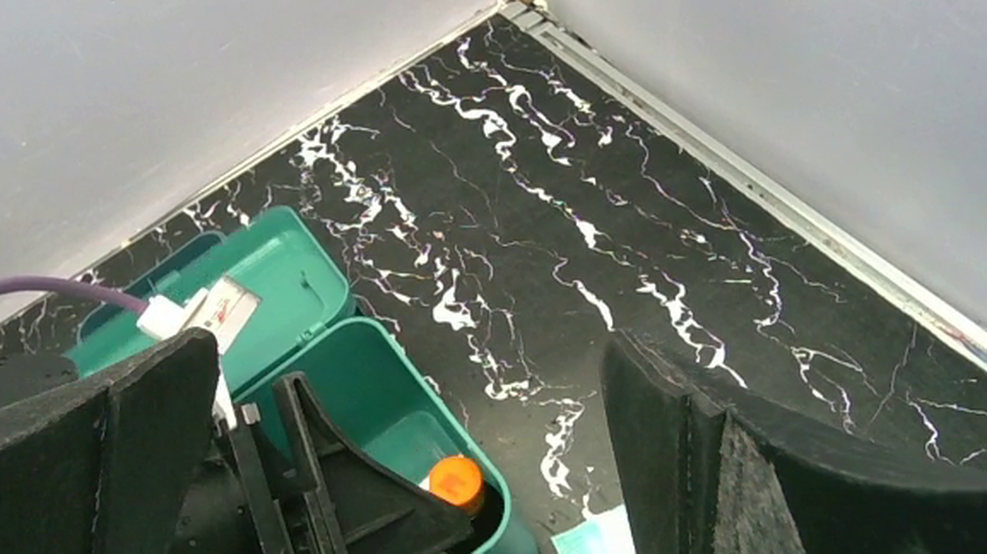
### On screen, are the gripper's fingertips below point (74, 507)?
No.

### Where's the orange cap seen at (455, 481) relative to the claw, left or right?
Right, that's it.

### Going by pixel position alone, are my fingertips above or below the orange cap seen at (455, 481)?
In the image, the fingertips are above the orange cap seen at (455, 481).

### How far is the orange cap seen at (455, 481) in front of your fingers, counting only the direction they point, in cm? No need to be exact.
Estimated 6 cm.

